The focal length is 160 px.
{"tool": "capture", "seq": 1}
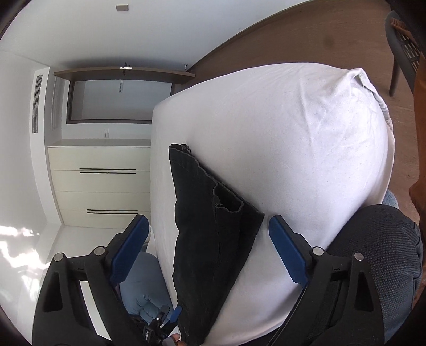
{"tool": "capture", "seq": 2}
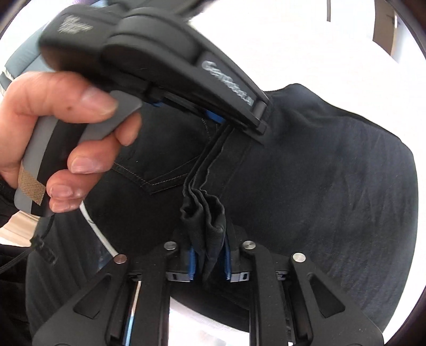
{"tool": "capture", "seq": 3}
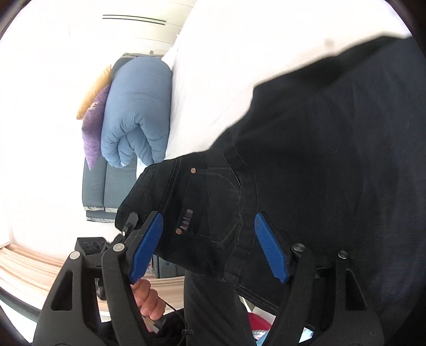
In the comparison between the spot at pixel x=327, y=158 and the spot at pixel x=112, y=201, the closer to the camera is the spot at pixel x=327, y=158.
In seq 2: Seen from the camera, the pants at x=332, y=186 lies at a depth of eleven centimetres.
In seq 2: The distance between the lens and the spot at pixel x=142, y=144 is eighteen centimetres.
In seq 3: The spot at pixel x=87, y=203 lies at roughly one hundred seventy-one centimetres from the camera.
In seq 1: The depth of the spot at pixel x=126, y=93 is two hundred eighty-six centimetres.
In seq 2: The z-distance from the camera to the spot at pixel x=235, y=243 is eight centimetres.
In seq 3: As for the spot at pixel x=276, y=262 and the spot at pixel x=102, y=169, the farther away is the spot at pixel x=102, y=169.
